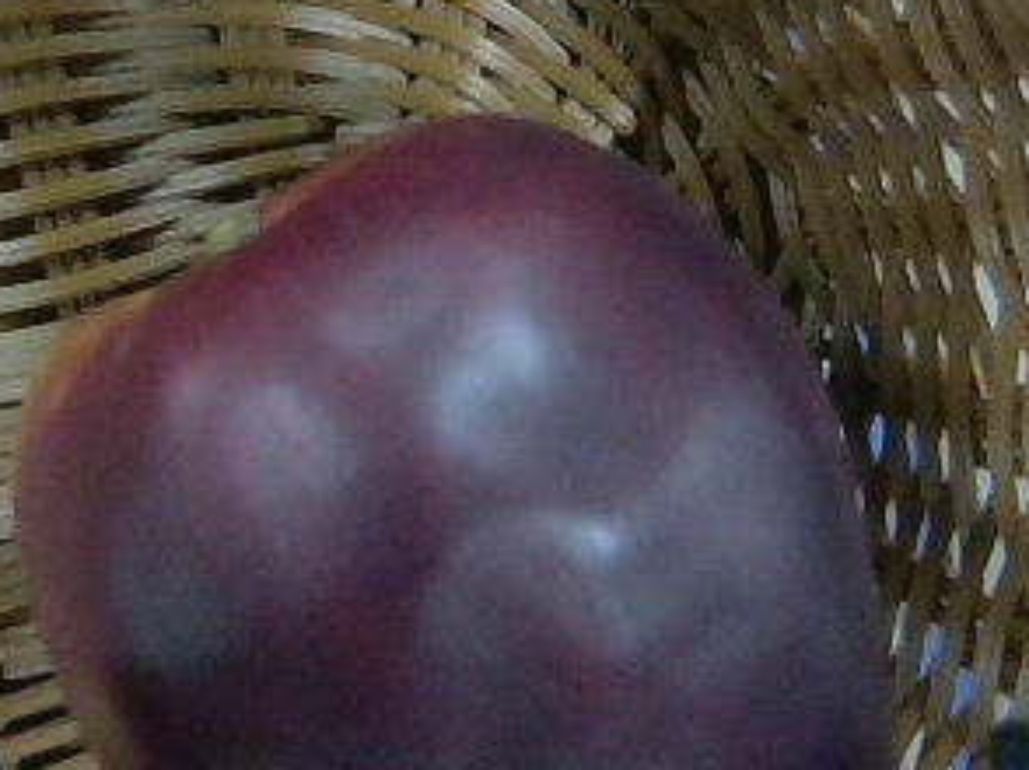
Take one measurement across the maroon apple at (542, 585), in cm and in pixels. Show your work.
Actual span ≈ 8.1 cm
Opposite edges: (96, 750), (852, 471)
Apparent span = √((852 − 96)² + (750 − 471)²) = 806 px
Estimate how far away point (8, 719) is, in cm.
21.0
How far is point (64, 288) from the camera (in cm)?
20.5
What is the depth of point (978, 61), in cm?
17.9
